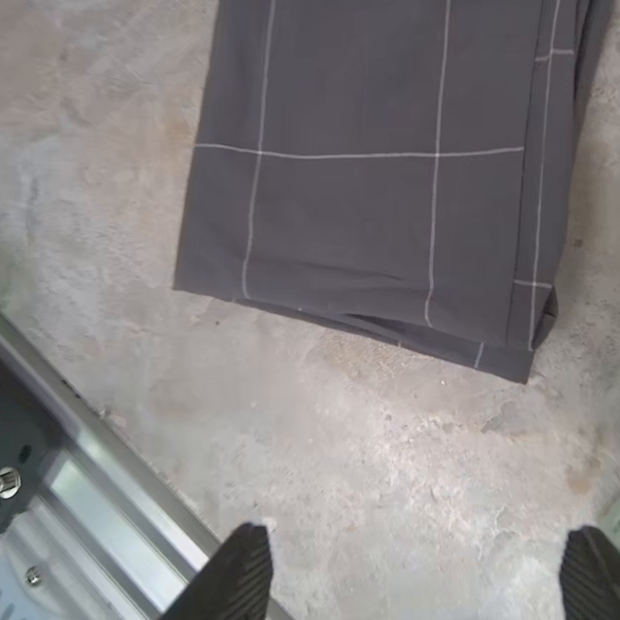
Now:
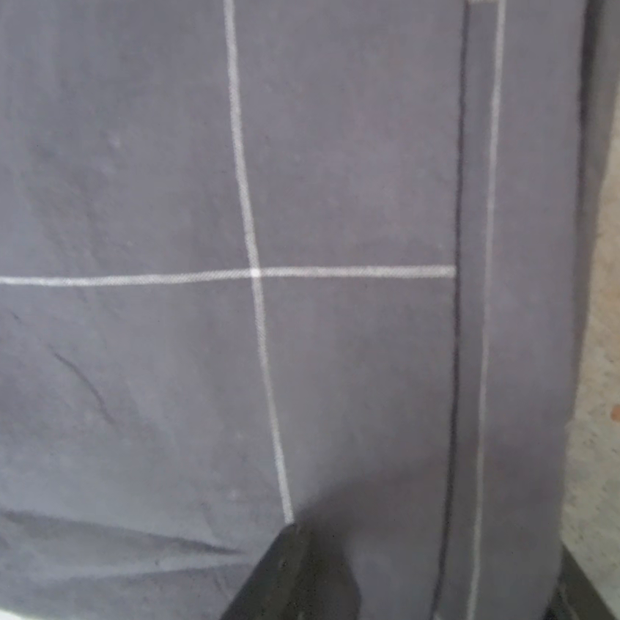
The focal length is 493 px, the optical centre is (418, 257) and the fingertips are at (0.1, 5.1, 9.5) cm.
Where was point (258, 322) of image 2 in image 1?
[434, 175]
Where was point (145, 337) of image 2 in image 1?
[381, 178]
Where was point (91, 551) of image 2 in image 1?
[340, 276]
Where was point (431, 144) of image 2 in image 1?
[518, 106]
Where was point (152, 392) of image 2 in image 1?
[377, 203]
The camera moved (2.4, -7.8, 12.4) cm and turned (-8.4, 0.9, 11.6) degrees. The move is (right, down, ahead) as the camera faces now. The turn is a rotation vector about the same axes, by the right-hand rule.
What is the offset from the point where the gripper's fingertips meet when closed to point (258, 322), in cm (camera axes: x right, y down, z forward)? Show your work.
Match in image 1: (434, 175)
Lens distortion: small
Corrected for the turn = (434, 175) rotated by (8.4, -0.9, -11.6) degrees = (402, 98)
Shift in y = 98 - 322 = -224 px
Pixels from centre = 98 - 257 = -159 px
Depth = (focal length * move down - pixels from centre * move ahead) / shift = (493 * (-7.8) - (-159) * 12.4) / (-224) = (-3845.4 - (-1971.6)) / (-224) = -1873.8 / (-224) = 8.4 cm
Right of the camera = (x - centre x) * depth / focal length = (258 - 418) * 8.4 / 493 = -2.7 cm
Down from the camera = (y - centre y) * depth / focal length = (322 - 257) * 8.4 / 493 = 1.1 cm
Offset = (right, down, depth) - fingertips = (-2.7, 1.1, 8.4) - (0.1, 5.1, 9.5) = (-2.8, -4.0, -1.1) cm
Would closing now pinch that exact spot? no
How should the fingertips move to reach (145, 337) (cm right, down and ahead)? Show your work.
Match in image 1: (381, 178)
Lens distortion: small
Corrected for the turn = (381, 178) rotated by (8.4, -0.9, -11.6) degrees = (349, 112)
Shift in y = 112 - 337 = -225 px
Pixels from centre = 112 - 257 = -145 px
Depth = (focal length * move down - pixels from centre * move ahead) / shift = (493 * (-7.8) - (-145) * 12.4) / (-225) = (-3845.4 - (-1798)) / (-225) = -2047.4 / (-225) = 9.1 cm
Right of the camera = (x - centre x) * depth / focal length = (145 - 418) * 9.1 / 493 = -5.0 cm
Down from the camera = (y - centre y) * depth / focal length = (337 - 257) * 9.1 / 493 = 1.5 cm
Offset = (right, down, depth) - fingertips = (-5.0, 1.5, 9.1) - (0.1, 5.1, 9.5) = (-5.1, -3.6, -0.4) cm
Would closing now pinch that exact spot? no
